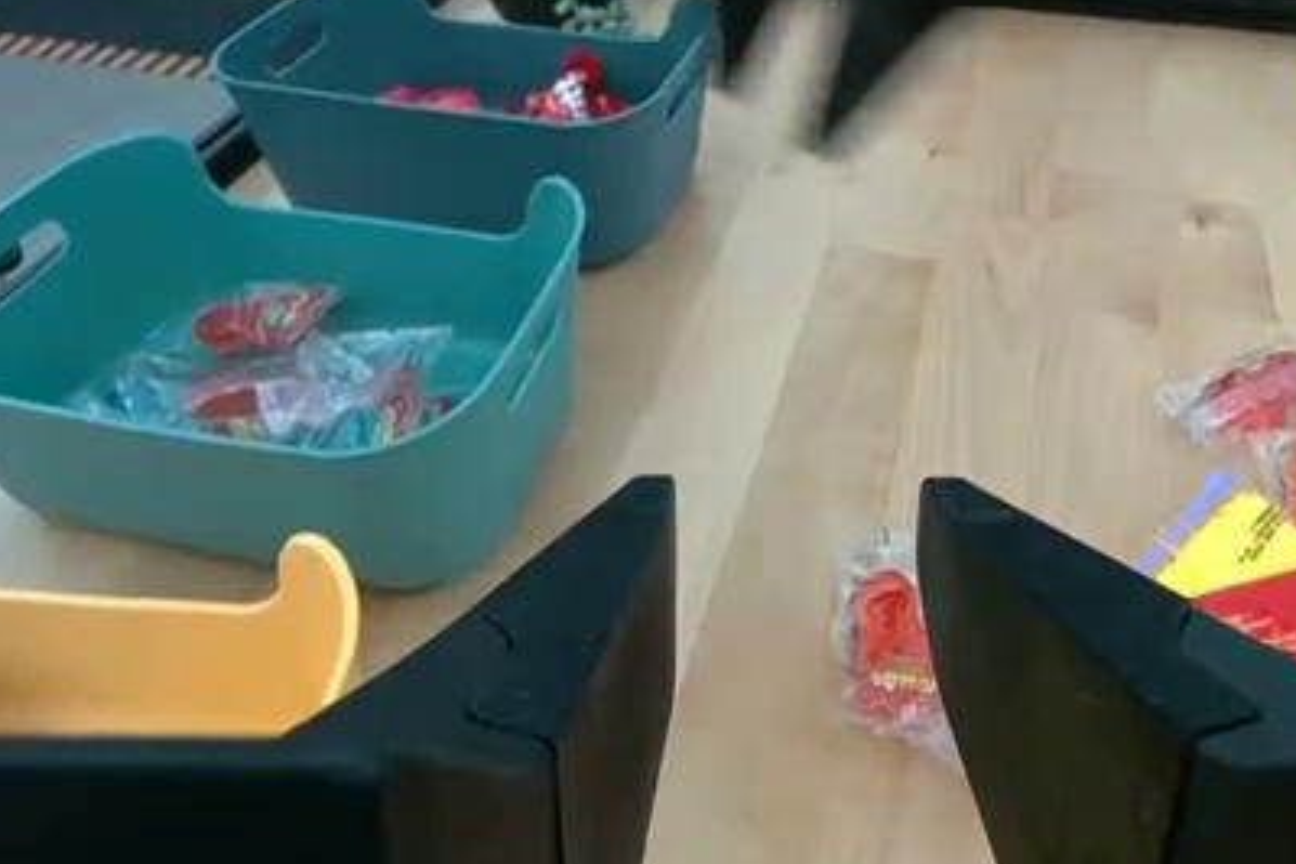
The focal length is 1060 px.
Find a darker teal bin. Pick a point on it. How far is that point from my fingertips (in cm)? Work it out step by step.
Where the fingertips would meet: at (817, 525), depth ≈ 11.0 cm
Darker teal bin: at (404, 164), depth ≈ 43.5 cm
Forward = object depth - fingertip depth = 43.5 - 11.0 = 32.5 cm
Right of the fingertips ≈ -14.0 cm
Down from the fingertips ≈ -9.2 cm
Distance = √(forward² + right² + down²) = √(32.5² + (-14.0)² + (-9.2)²) = 36.6 cm
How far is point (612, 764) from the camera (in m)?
0.073
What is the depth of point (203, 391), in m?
0.376
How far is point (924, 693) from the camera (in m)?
0.299
